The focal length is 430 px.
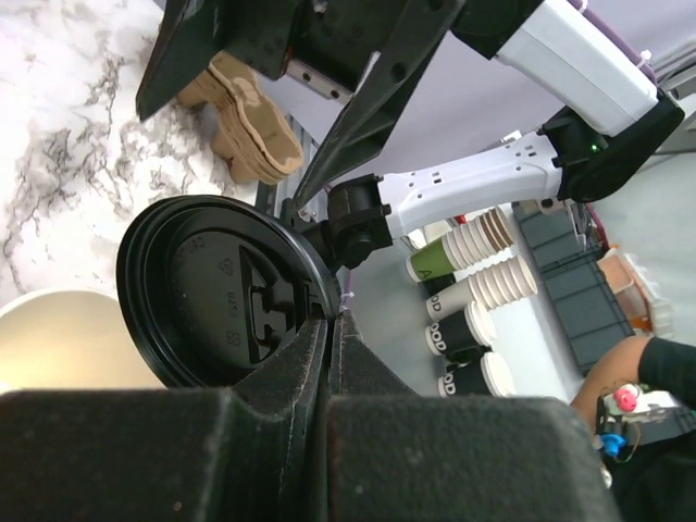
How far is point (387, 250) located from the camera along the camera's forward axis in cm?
87.3

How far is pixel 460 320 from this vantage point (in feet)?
2.694

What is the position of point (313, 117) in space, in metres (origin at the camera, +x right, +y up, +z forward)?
(-0.065, 0.258, 0.741)

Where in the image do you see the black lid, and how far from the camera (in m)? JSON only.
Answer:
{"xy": [223, 295], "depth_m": 0.160}

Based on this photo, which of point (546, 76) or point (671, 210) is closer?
point (546, 76)

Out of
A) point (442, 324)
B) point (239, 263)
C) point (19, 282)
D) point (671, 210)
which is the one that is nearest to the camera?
point (239, 263)

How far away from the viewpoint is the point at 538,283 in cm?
239.3

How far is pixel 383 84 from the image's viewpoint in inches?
8.04

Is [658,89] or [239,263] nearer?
[239,263]

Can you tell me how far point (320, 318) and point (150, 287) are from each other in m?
0.074

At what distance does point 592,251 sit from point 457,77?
1992 mm

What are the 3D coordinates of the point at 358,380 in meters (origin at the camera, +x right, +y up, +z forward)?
(0.001, -0.023, 0.085)

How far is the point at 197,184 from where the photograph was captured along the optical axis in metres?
0.471

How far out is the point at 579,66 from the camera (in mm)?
343

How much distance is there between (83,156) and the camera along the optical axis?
360 millimetres

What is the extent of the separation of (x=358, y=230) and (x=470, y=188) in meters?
0.131

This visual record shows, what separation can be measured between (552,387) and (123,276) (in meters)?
2.273

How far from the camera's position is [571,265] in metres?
2.326
